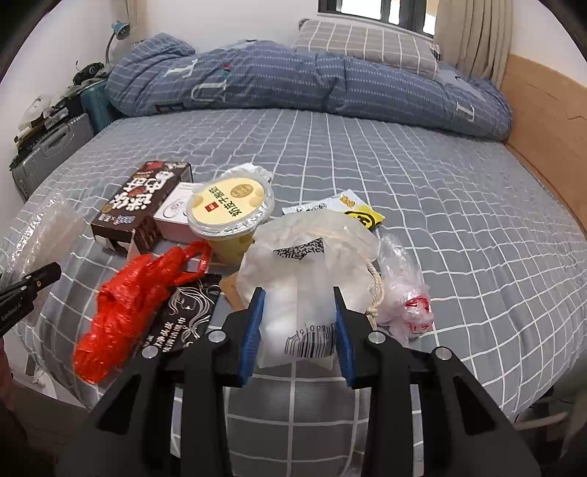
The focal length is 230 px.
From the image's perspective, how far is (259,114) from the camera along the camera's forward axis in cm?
63.5

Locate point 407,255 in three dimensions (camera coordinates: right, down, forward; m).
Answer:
(0.098, 0.015, 0.189)

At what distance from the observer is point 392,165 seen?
1.386 ft

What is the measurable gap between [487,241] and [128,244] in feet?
1.674

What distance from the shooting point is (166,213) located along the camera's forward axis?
23.3 cm

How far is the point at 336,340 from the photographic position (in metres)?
0.100

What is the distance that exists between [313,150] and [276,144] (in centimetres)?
8.4

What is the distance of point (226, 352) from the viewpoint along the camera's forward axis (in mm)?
69

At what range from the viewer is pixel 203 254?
212mm

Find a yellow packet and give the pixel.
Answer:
(352, 213)

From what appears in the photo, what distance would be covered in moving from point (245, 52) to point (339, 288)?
835 millimetres

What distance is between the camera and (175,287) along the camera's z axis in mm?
203

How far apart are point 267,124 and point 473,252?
1.867 ft

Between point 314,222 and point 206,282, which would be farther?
point 206,282

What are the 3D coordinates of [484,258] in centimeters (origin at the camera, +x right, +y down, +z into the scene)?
(27.8, 2.8, 25.5)

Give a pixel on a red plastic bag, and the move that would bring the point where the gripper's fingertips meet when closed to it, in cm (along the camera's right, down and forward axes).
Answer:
(128, 297), offset (-14.0, 1.1, 1.2)

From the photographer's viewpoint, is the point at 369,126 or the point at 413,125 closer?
the point at 369,126

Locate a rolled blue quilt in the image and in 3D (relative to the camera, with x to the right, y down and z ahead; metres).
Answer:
(294,81), at (-0.016, -0.498, 0.589)

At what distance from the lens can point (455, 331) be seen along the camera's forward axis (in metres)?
0.183

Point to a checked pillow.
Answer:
[367, 40]

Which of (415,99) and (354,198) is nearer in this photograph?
(354,198)

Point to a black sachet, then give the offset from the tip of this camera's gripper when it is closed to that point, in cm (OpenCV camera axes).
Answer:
[183, 316], offset (-10.8, 3.5, 5.4)

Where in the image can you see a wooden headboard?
(543,106)
